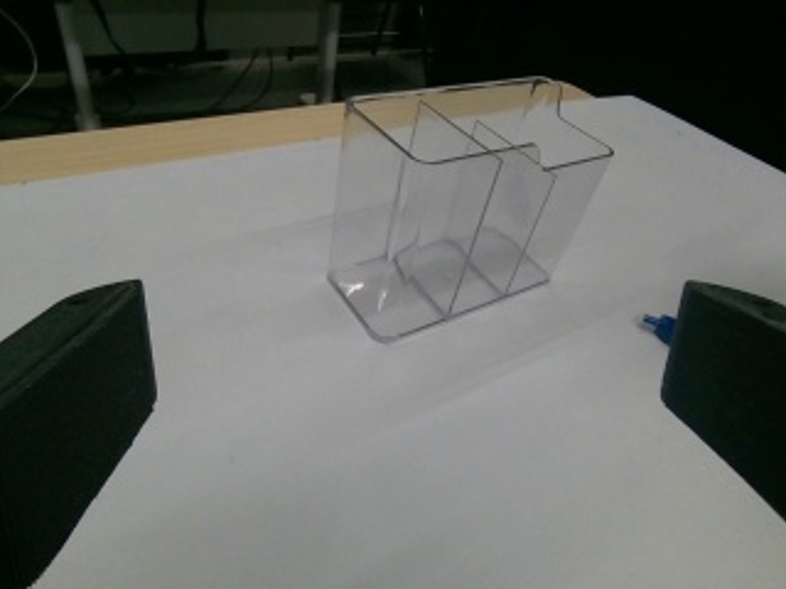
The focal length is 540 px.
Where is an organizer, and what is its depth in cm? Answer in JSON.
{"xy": [470, 173], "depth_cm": 21.3}
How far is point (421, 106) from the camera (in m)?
0.253
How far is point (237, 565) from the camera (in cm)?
18.1
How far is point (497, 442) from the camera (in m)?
0.232
